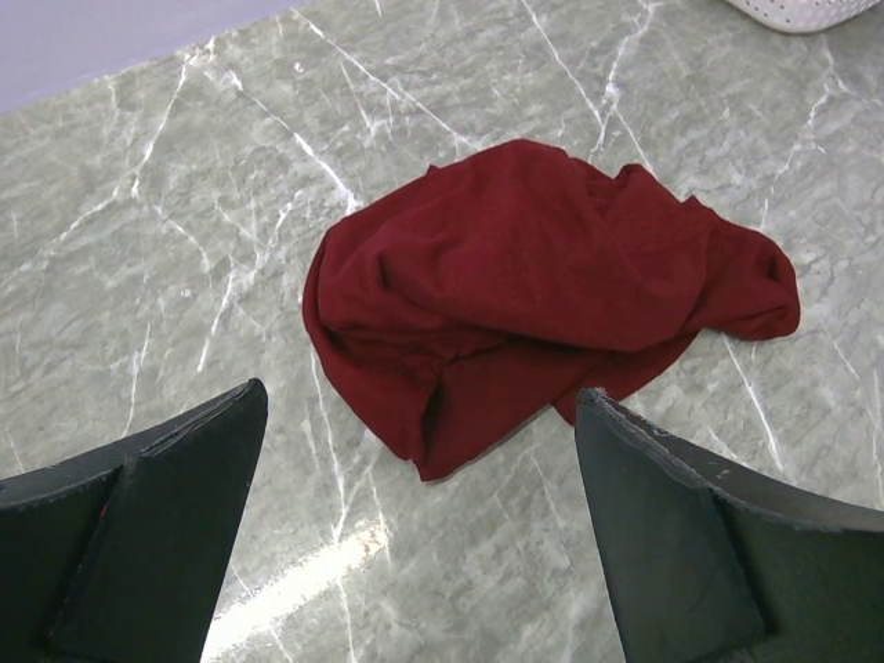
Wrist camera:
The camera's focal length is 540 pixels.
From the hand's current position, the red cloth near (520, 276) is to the right.
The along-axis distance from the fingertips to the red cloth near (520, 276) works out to 14.8 cm.
